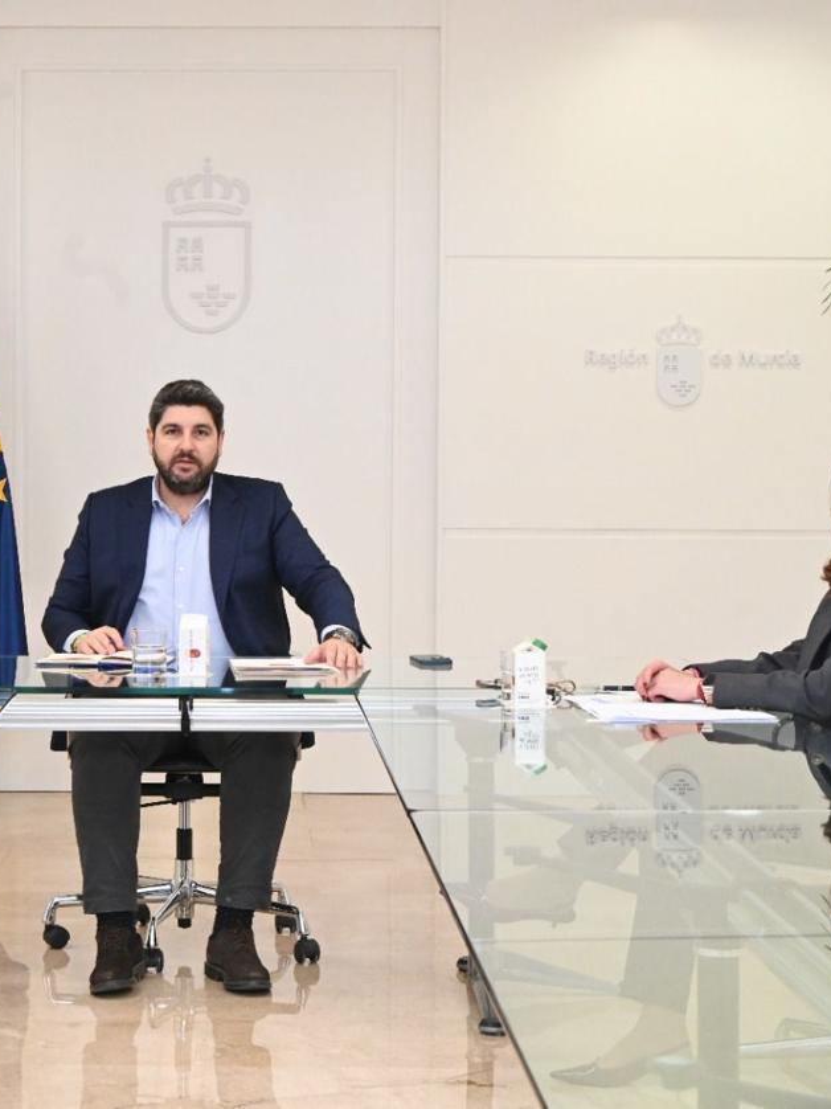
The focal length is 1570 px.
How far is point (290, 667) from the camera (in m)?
3.45
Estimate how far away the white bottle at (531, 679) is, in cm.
320.9
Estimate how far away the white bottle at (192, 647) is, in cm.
347.5
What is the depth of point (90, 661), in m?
3.66
